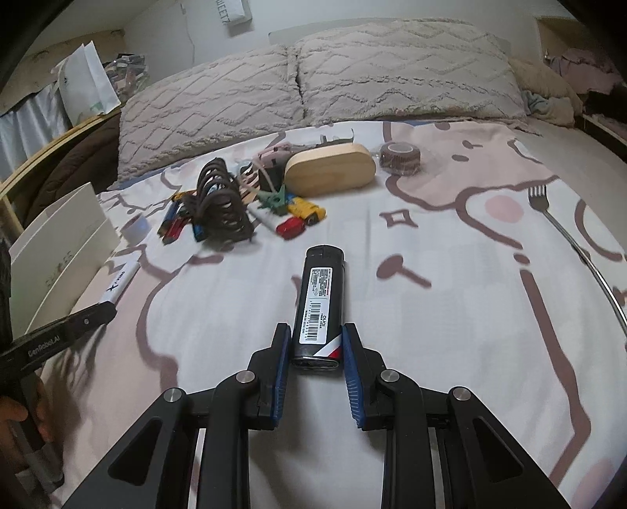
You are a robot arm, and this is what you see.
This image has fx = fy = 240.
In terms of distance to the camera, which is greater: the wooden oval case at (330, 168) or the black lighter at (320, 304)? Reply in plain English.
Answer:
The more distant is the wooden oval case.
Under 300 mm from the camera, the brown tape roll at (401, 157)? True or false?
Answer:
True.
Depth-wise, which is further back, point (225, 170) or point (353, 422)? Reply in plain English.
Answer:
Probably point (225, 170).
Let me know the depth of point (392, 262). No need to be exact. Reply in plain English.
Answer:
148 mm from the camera.
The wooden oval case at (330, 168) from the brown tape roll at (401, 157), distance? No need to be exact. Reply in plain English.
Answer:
79 mm or so.
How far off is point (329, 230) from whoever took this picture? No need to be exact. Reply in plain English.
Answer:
Somewhere near 186 mm.
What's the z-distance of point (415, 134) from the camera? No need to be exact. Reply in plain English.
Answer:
I'd say 288 mm.
